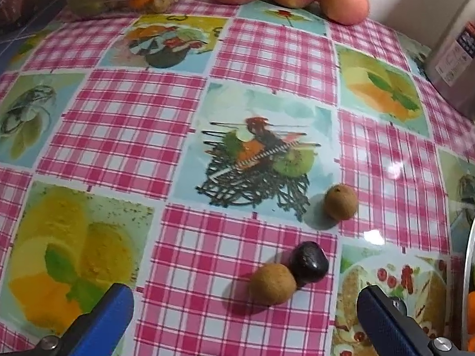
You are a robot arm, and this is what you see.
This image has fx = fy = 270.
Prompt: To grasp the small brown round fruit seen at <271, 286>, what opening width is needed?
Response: Something like 2.6 cm.

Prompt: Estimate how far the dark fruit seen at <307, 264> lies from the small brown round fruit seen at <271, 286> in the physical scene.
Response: roughly 2.5 cm

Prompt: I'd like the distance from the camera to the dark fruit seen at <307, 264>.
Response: The depth is 14.9 cm.

